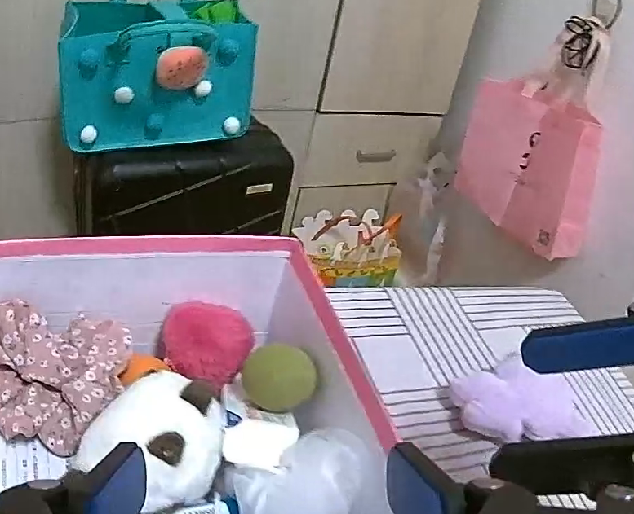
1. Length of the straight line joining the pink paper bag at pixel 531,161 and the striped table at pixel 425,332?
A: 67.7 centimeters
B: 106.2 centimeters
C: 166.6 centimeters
A
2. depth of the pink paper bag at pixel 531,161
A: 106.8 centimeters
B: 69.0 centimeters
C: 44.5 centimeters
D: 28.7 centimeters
A
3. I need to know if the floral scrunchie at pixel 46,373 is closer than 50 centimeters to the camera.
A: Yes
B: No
A
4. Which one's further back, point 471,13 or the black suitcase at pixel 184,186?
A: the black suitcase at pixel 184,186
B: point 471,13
B
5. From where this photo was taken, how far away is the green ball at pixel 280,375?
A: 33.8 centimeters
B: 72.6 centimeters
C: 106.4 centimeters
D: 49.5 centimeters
A
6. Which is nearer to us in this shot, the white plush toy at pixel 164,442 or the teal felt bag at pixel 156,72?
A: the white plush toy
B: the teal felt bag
A
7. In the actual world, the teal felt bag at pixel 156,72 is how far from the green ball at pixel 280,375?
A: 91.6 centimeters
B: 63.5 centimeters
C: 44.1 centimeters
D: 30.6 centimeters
B
